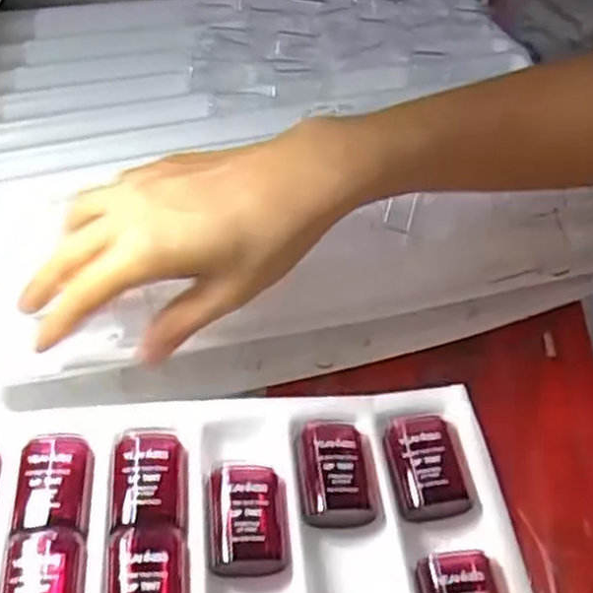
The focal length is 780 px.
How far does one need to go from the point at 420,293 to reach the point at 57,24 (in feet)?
1.083

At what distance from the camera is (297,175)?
0.316 metres

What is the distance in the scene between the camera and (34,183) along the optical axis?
1.478ft

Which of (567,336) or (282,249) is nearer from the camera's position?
(282,249)

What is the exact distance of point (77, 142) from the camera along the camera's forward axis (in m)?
0.476

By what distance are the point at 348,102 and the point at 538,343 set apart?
192 millimetres

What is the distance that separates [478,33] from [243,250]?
0.354 m

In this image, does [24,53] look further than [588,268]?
Yes

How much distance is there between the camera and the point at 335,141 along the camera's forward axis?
0.321m

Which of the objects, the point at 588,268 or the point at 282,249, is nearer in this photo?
the point at 282,249

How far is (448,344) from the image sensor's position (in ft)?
1.543

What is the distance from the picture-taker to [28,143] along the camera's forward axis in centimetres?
47.4

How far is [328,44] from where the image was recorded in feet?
1.752

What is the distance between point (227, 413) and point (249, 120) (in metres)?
0.208

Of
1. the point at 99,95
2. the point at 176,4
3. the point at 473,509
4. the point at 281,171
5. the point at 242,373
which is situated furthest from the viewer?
the point at 176,4

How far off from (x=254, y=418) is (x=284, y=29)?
0.975ft

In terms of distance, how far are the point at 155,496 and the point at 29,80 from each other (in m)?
0.311

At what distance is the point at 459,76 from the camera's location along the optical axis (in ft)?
1.776

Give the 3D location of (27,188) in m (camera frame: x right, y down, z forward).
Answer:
(-0.159, -0.064, 0.448)

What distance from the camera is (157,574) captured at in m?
0.318

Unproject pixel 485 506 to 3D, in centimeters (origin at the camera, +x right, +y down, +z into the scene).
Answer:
(8.2, 9.0, 35.6)

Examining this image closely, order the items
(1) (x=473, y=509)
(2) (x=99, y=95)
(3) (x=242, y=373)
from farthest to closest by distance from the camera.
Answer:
(2) (x=99, y=95) → (3) (x=242, y=373) → (1) (x=473, y=509)

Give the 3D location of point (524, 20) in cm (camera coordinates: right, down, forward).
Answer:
(32.7, -39.6, 109.0)
